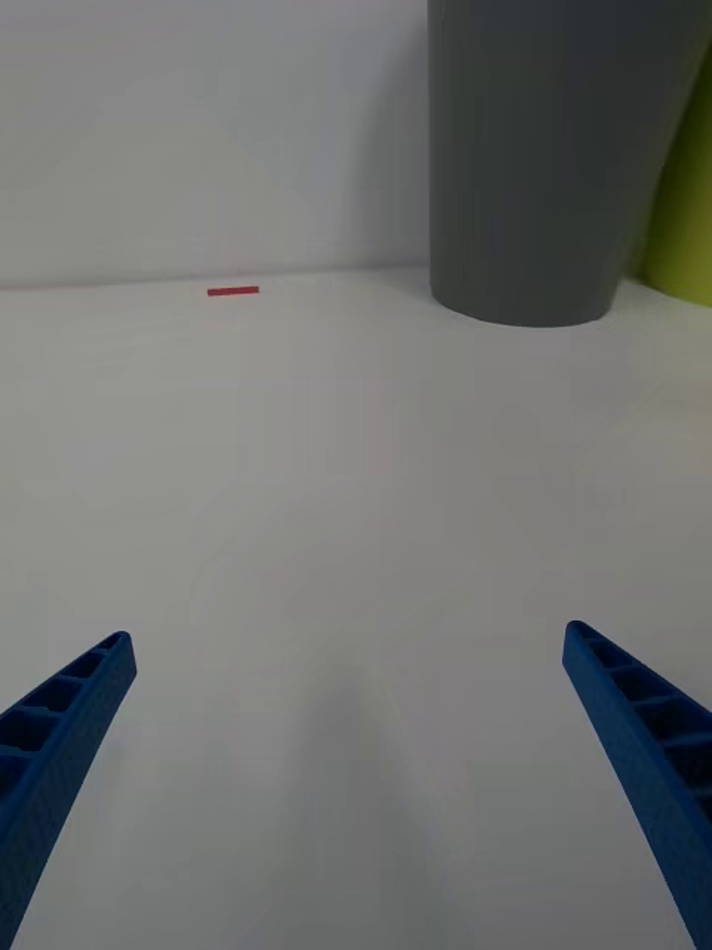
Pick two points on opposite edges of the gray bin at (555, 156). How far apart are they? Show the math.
True size ≈ 17.1 cm
Edges: (429, 164), (663, 164)
Size in pixels = 663 - 429 = 234 px
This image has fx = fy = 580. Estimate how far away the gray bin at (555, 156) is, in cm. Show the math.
Depth = focal length * true size / size in pixels = 580 * 17.1 / 234 = 42.4 cm
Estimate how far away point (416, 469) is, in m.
0.309
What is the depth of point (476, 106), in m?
0.385
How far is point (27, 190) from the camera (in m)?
0.501
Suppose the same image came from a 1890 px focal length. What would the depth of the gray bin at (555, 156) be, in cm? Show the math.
Depth = focal length * true size / size in pixels = 1890 * 17.1 / 234 = 138.1 cm
